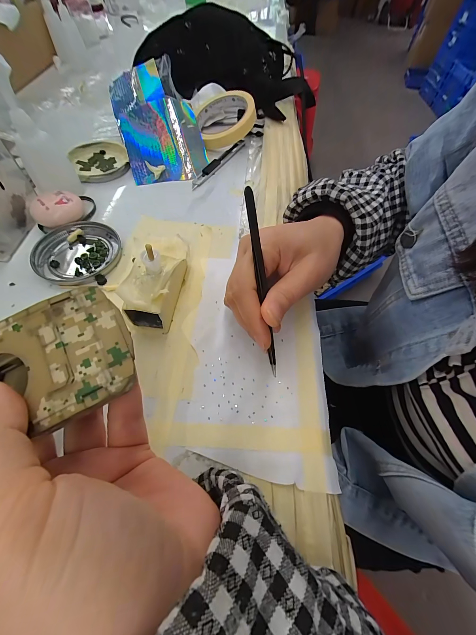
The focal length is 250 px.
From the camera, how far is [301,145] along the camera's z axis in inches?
14.98

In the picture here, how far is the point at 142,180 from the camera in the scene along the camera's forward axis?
0.32 m

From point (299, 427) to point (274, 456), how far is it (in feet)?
0.09

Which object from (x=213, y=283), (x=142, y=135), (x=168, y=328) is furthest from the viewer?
(x=142, y=135)

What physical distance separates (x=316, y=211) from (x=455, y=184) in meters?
0.10

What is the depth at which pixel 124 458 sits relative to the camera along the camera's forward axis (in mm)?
118

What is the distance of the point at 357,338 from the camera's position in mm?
337

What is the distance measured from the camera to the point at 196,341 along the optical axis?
0.681 feet

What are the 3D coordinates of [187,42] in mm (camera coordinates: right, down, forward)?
(-87, -473, 429)

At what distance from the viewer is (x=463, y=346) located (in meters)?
0.15

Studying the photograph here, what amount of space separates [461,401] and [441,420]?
2.2cm

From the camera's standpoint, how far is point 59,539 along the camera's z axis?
0.06 metres

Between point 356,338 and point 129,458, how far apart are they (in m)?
0.31

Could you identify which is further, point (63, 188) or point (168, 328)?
point (63, 188)

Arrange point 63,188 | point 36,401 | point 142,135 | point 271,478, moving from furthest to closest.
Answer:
point 142,135 → point 63,188 → point 271,478 → point 36,401

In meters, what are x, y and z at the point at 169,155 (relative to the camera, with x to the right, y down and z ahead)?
(-0.090, -0.214, 0.328)

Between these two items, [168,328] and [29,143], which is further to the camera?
[29,143]

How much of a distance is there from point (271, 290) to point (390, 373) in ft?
0.52

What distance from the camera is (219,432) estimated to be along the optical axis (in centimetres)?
17.4

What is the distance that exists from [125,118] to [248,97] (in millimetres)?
170

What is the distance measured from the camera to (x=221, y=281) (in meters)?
0.24

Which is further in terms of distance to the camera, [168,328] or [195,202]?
[195,202]

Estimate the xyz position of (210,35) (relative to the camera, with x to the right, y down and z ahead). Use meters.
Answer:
(-0.045, -0.467, 0.413)
